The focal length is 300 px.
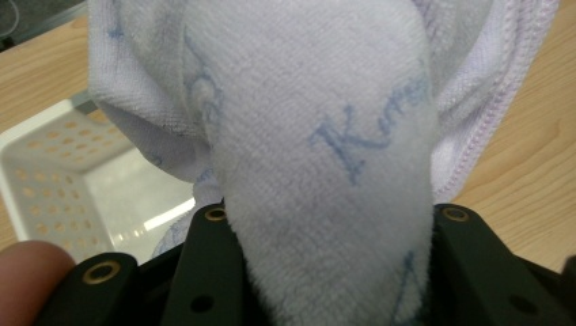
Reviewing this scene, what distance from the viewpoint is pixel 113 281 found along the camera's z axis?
6.1 centimetres

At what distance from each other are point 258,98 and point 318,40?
0.019 meters

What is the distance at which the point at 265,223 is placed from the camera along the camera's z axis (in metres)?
0.067

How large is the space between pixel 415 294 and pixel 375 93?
0.149 feet

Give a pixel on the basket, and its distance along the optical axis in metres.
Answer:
(46, 177), 0.242 metres

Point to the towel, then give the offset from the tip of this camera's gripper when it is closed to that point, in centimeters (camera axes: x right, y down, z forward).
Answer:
(326, 177), offset (-0.1, -0.4, -5.1)

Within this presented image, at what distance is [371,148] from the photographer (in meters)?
0.063

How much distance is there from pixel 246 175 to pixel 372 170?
0.094ft

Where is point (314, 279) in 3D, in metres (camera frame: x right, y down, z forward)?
(0.006, 0.024, 0.062)

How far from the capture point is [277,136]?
6.5 cm

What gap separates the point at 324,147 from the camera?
2.46 inches

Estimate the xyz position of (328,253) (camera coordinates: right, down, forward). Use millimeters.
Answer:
(8, 19, 62)

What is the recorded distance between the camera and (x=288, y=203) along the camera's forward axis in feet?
0.211

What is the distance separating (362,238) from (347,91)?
31 millimetres

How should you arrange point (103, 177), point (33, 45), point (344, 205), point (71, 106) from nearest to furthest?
point (344, 205) < point (71, 106) < point (103, 177) < point (33, 45)

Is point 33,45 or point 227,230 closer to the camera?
point 227,230

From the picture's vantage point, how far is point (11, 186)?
0.208 meters

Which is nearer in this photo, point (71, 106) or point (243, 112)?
point (243, 112)

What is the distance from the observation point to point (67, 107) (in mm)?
215
